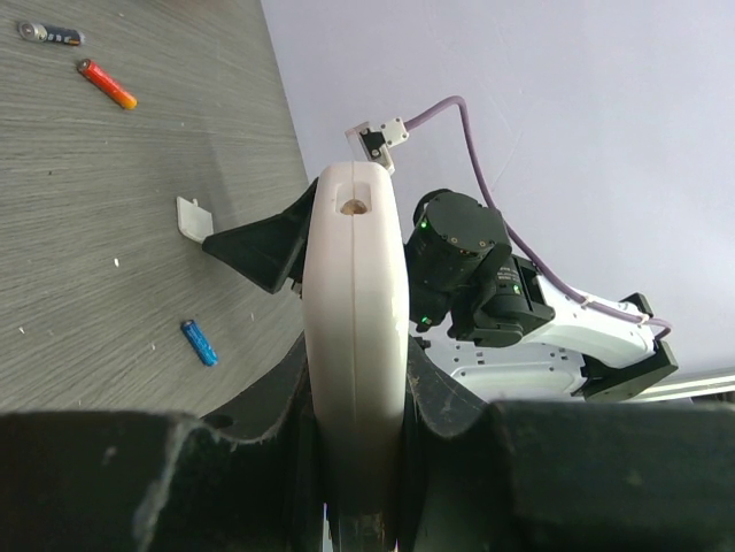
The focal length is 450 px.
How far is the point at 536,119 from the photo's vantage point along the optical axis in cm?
73.7

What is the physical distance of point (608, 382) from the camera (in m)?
0.518

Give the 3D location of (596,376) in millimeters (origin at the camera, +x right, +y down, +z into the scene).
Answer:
(268, 115, 527)

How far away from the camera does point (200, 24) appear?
0.482 metres

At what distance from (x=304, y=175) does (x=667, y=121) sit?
59.4cm

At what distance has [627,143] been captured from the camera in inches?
28.62

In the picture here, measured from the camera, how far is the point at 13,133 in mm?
234

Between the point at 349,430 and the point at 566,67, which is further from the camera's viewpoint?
the point at 566,67

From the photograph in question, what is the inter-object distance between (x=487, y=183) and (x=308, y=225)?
498 millimetres

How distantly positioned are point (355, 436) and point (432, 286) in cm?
28.7

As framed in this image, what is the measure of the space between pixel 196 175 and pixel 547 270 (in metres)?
0.342

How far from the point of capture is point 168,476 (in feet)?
0.101

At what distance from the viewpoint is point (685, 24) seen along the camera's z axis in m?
0.679

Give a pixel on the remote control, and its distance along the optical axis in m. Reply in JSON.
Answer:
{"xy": [356, 345], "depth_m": 0.071}

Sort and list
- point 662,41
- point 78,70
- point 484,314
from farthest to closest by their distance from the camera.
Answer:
point 662,41 → point 484,314 → point 78,70

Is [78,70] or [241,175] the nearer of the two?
[78,70]

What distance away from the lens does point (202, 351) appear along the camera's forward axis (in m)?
0.352

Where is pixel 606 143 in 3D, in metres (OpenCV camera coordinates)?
(0.390, -0.221, 0.731)
